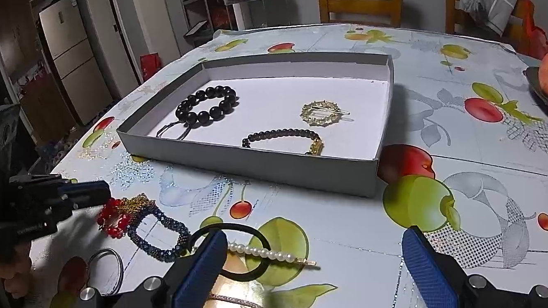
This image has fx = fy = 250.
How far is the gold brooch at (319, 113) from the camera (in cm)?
26.0
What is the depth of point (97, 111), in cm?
240.0
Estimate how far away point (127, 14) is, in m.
1.60
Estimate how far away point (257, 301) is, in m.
0.13
